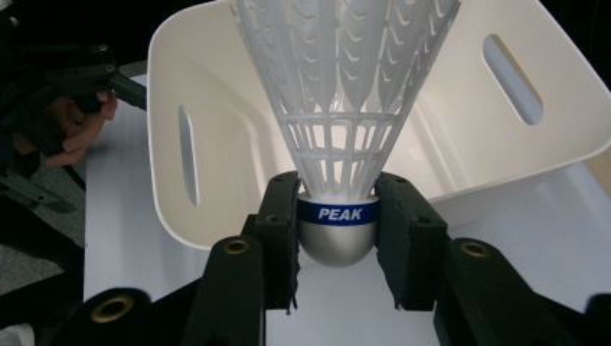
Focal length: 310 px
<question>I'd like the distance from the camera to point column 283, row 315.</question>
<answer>275 millimeters.</answer>
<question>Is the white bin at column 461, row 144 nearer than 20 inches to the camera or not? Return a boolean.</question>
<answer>True</answer>
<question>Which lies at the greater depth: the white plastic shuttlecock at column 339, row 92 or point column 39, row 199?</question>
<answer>Point column 39, row 199.</answer>
